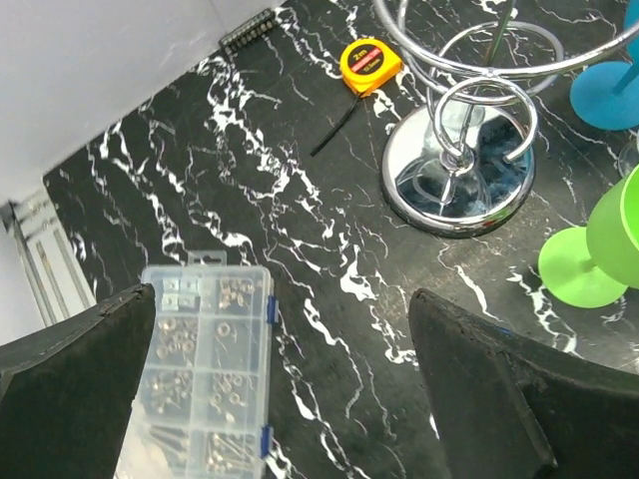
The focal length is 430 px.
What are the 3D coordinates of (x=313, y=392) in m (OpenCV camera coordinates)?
(-0.007, 0.148, 0.416)

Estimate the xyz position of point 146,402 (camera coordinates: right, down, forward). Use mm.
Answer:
(-167, 157, 401)

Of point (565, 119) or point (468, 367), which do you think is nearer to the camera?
point (468, 367)

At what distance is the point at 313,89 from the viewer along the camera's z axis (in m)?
0.504

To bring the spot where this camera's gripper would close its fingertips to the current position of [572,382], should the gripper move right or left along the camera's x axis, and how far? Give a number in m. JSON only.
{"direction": "right", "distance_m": 0.053}

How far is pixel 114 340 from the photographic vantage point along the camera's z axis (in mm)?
112

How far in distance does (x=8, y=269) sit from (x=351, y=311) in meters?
0.451

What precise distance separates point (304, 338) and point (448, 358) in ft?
1.071

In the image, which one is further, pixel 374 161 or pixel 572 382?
pixel 374 161

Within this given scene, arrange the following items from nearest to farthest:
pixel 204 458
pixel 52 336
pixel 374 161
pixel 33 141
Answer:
1. pixel 52 336
2. pixel 204 458
3. pixel 374 161
4. pixel 33 141

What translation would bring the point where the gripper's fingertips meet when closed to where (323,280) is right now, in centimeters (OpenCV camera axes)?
(1.8, 2.3, 29.5)

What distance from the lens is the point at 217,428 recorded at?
382 millimetres

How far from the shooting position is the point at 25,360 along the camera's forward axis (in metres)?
0.078

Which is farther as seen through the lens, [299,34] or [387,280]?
[299,34]

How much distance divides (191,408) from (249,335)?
0.087 meters

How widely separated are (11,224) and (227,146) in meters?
0.337

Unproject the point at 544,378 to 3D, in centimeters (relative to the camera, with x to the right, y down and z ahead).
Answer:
(3.8, 2.4, 7.5)

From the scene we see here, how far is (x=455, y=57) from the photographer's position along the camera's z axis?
48.4cm

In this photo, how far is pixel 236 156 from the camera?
0.498 meters

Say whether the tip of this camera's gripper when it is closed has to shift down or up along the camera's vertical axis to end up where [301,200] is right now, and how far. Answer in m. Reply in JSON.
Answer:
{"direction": "up", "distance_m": 0.062}

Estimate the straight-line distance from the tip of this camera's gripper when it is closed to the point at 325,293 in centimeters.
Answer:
29.4

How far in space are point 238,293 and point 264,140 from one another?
0.188 metres

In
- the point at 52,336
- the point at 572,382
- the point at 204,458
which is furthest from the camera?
the point at 204,458

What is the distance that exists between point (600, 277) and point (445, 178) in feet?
0.528

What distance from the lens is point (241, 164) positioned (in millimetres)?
494

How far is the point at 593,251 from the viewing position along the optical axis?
0.991 feet

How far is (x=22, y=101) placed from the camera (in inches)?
17.73
